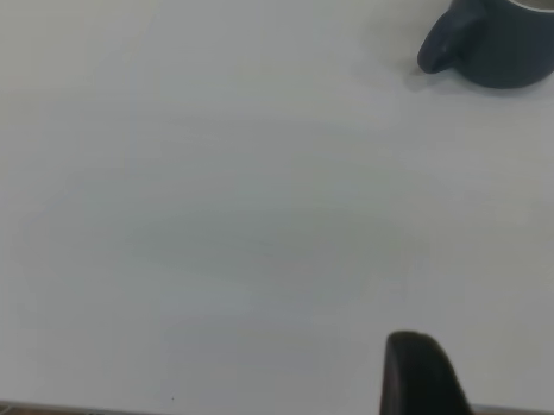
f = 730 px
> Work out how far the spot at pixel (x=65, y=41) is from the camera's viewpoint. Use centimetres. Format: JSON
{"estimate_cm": 56}
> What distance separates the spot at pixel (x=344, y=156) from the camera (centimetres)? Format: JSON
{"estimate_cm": 54}
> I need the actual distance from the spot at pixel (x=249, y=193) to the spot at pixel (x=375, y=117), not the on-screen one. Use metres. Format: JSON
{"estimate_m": 0.12}
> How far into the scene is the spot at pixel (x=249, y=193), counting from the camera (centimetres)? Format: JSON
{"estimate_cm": 52}
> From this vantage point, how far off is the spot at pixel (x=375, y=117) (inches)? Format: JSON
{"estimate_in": 22}
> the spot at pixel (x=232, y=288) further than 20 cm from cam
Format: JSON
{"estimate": true}
